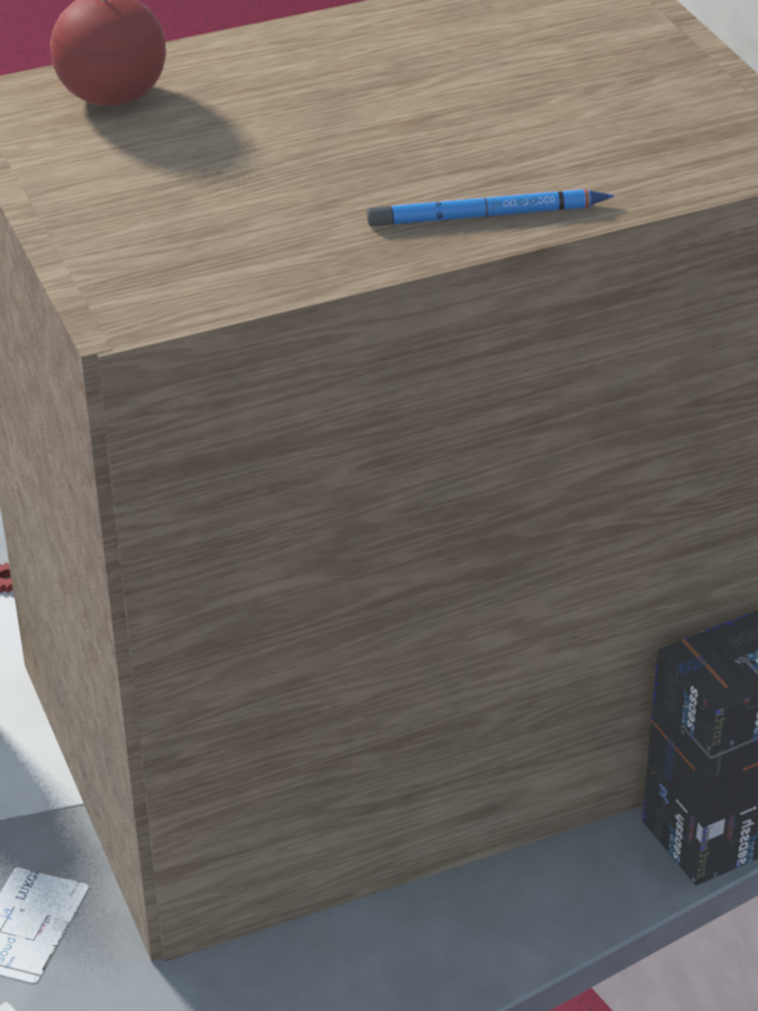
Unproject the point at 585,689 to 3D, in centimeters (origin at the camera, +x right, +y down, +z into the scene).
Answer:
(13.3, 11.8, 148.0)

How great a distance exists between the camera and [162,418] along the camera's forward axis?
1212 mm

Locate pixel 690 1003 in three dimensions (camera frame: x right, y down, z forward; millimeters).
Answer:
(330, 528, 2441)

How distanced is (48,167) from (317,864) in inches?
18.85

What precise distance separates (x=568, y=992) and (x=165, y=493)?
0.464 m

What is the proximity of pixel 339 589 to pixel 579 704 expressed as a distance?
0.745 ft

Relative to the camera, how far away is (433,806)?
4.890 feet

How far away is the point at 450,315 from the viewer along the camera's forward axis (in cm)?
124.7

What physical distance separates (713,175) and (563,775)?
434 mm

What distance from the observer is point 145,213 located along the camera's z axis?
4.184 feet

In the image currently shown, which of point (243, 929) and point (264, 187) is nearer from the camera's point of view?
point (264, 187)

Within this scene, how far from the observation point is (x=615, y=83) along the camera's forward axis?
1.380 m

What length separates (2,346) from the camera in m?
1.403

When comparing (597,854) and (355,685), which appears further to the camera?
(597,854)

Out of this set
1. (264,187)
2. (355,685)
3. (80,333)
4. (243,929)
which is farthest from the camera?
(243,929)

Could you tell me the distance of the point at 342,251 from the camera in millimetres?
1244

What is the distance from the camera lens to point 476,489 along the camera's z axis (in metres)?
1.333
